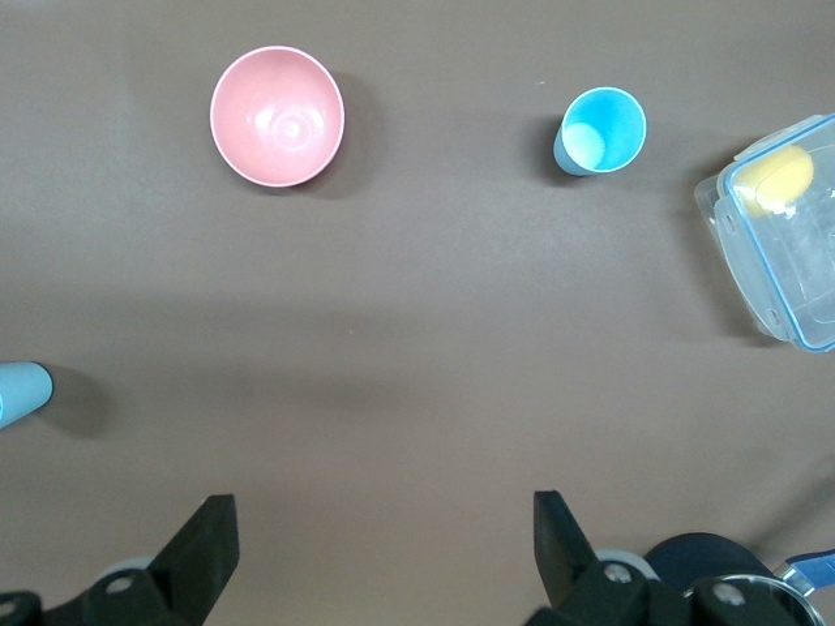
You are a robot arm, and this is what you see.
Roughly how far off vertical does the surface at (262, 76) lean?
46°.
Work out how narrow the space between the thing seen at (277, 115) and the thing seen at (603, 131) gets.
8.1 in.
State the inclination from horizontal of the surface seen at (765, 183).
9°.
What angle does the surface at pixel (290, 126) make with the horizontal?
3°.
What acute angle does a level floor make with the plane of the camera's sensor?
7°.
